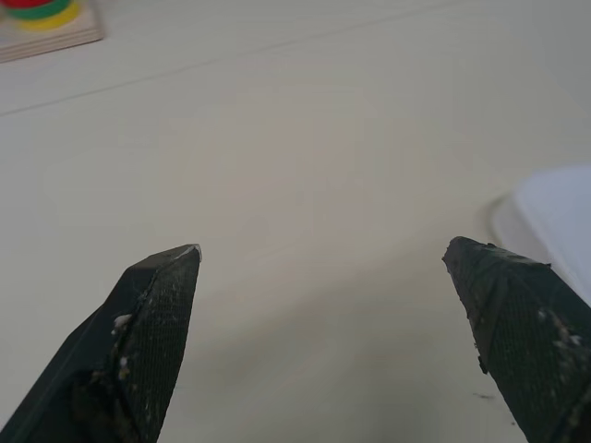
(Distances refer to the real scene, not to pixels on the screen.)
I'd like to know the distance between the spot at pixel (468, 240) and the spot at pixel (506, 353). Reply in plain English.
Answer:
Approximately 1.2in.
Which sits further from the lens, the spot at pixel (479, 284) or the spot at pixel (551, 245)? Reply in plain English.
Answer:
The spot at pixel (551, 245) is the more distant one.
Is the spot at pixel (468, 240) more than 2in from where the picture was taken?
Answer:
Yes.
